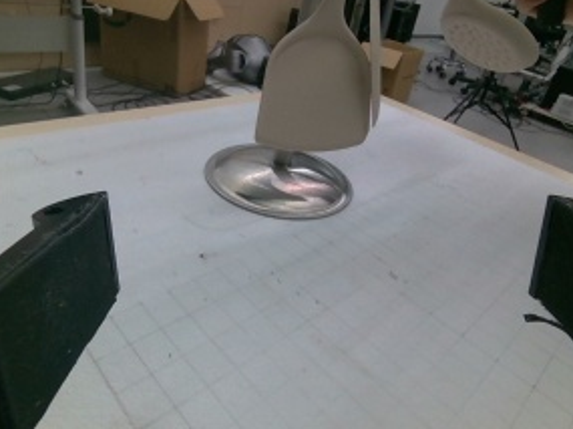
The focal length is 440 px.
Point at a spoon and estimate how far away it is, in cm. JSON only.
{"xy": [487, 31], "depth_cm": 33.0}
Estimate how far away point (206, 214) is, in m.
0.369
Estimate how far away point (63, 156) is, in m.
0.413
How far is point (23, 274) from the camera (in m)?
0.061
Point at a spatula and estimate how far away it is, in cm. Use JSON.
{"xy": [316, 75], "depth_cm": 33.8}
